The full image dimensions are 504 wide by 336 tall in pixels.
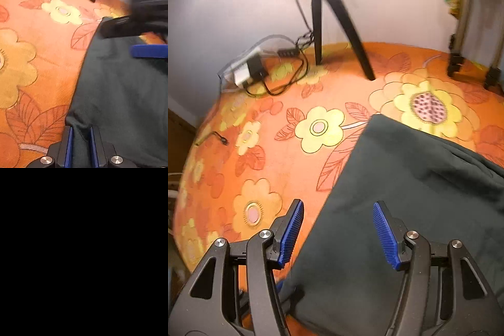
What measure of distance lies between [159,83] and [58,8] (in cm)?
20.9

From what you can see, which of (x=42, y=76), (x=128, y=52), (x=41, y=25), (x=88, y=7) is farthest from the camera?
(x=88, y=7)

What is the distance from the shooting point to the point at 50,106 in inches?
5.51

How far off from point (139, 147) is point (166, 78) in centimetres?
16.3

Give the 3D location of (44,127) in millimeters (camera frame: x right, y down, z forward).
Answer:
(-34, 38, 126)

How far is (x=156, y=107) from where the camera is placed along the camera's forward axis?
7.78 inches

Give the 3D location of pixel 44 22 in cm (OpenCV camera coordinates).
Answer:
(-5.5, -8.6, 19.6)

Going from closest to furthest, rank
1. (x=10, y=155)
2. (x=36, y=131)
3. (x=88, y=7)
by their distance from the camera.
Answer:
1. (x=10, y=155)
2. (x=36, y=131)
3. (x=88, y=7)

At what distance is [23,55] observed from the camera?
0.505ft

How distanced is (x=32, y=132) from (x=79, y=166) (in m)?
0.048

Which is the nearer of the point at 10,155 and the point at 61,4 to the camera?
the point at 10,155

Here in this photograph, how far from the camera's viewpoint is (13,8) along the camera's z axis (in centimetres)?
18.5

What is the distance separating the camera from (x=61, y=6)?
0.239m

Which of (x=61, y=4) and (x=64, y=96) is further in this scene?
(x=61, y=4)

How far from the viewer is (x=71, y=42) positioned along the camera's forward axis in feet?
0.649

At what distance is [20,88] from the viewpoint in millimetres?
134

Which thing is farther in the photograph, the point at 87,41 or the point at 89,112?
the point at 87,41

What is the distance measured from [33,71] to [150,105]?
6.07 inches

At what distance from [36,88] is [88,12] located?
199 mm

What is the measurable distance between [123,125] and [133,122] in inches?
0.69

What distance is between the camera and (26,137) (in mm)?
115

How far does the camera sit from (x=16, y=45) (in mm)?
156

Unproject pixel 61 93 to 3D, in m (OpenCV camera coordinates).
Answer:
(-0.022, 0.009, 0.153)
